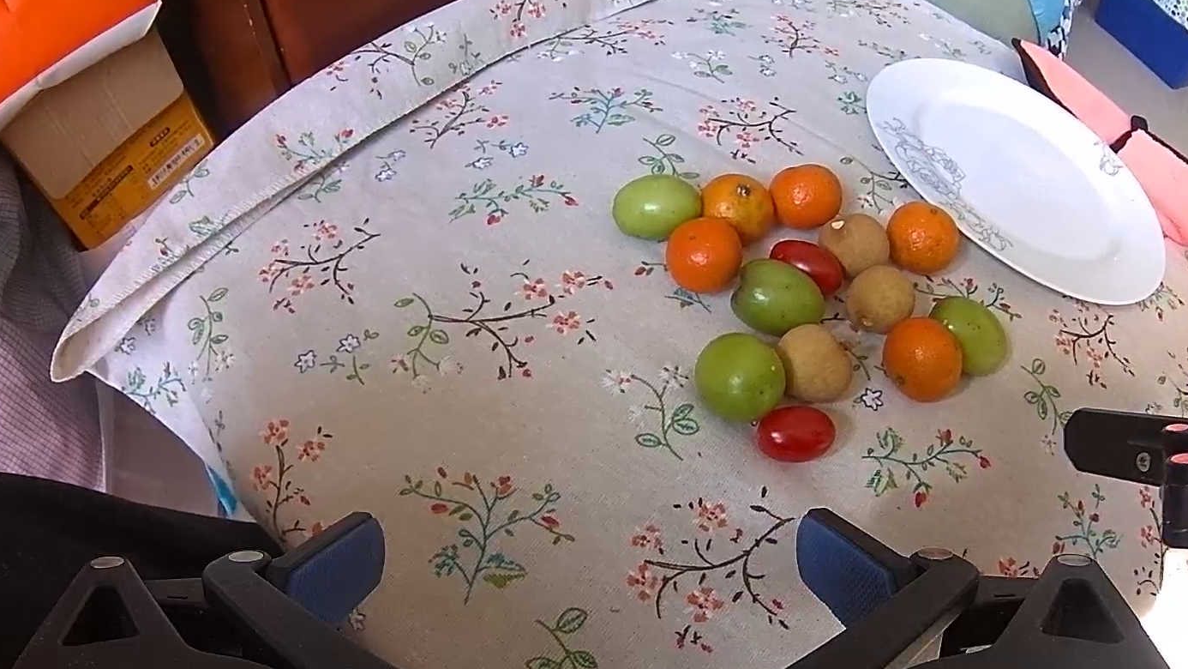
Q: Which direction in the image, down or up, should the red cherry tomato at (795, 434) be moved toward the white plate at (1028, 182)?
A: Up
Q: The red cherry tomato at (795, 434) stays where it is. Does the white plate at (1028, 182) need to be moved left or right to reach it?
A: Left
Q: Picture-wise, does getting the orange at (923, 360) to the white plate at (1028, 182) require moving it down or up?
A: Up
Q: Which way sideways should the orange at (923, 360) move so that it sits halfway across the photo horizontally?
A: Left
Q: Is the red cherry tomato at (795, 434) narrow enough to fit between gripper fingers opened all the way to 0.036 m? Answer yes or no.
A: Yes
